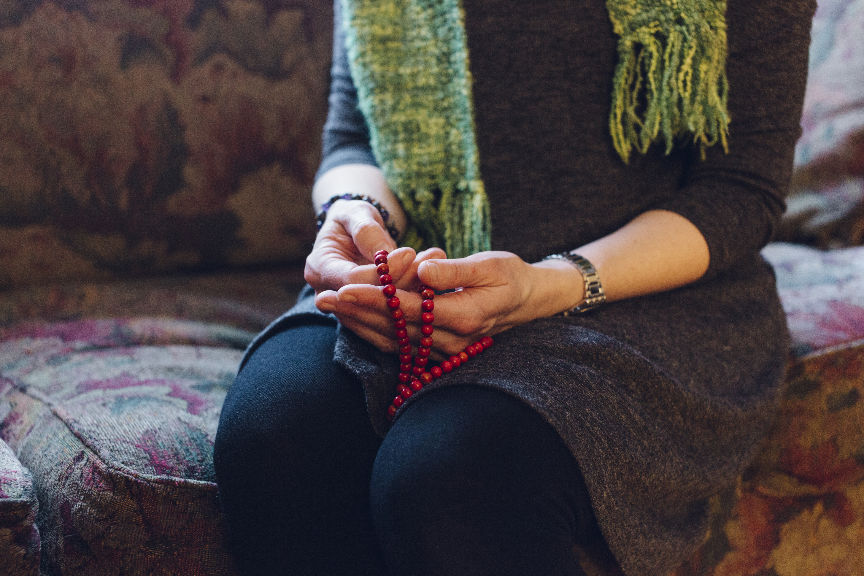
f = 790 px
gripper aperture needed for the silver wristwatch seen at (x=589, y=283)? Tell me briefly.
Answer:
The silver wristwatch seen at (x=589, y=283) has a width of 0.048m.
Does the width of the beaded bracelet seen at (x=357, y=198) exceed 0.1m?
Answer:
No
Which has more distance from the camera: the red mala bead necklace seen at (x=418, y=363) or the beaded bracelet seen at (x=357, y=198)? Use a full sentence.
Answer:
Of the two, the beaded bracelet seen at (x=357, y=198) and the red mala bead necklace seen at (x=418, y=363), the farther is the beaded bracelet.
